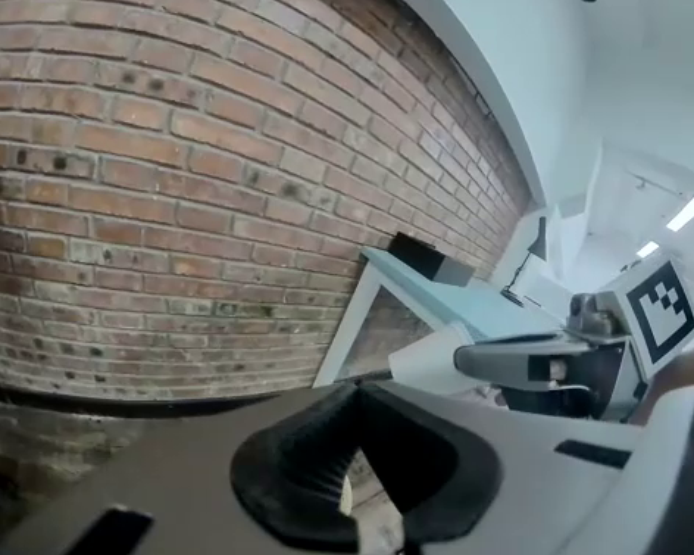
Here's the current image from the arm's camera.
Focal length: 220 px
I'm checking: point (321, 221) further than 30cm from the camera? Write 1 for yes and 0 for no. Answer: 1
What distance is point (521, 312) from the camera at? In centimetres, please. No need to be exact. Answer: 83cm.
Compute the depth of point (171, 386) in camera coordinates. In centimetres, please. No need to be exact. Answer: 57cm.
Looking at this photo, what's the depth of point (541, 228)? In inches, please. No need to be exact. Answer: 39in.
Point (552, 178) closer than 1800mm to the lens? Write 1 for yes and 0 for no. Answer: 1
